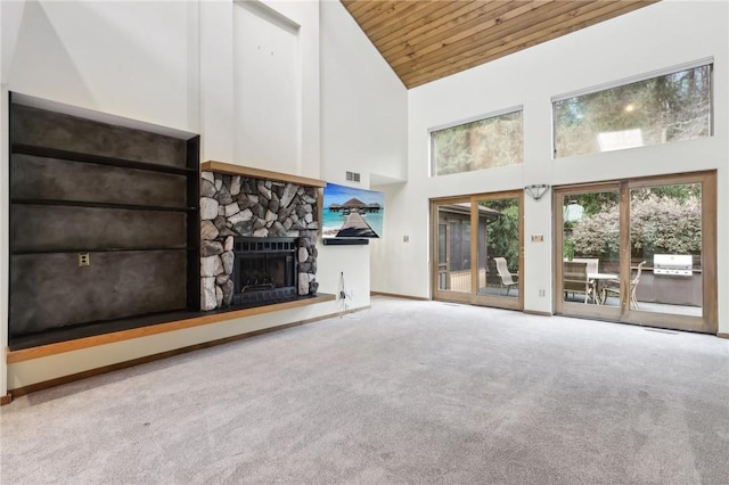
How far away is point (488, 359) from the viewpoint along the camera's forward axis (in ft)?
11.6

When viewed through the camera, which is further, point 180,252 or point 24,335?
point 180,252

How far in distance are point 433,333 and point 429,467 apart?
2793mm

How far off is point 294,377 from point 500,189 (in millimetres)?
4793

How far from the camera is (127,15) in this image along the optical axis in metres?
3.35

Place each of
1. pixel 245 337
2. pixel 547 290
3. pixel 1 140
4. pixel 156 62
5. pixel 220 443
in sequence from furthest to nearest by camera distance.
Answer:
1. pixel 547 290
2. pixel 245 337
3. pixel 156 62
4. pixel 1 140
5. pixel 220 443

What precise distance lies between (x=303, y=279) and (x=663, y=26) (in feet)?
19.6

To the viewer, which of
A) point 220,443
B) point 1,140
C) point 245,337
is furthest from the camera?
point 245,337

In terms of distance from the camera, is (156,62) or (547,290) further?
(547,290)

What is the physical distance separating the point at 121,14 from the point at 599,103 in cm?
619

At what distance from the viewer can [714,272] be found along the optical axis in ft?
14.5

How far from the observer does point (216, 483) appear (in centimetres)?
172

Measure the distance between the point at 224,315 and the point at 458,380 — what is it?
8.10 feet

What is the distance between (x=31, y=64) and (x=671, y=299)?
756 centimetres

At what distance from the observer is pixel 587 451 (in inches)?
78.3

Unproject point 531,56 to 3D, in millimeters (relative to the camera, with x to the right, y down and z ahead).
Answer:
(2767, -3088, 5754)

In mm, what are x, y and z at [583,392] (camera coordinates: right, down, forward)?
(1747, 1194, 2766)

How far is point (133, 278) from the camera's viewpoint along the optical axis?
367cm

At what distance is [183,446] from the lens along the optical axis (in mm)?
2029

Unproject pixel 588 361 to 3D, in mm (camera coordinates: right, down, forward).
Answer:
(2246, 1194, 3482)

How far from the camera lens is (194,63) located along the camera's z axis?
3848 millimetres

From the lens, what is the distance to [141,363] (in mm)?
3447

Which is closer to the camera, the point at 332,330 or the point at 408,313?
the point at 332,330
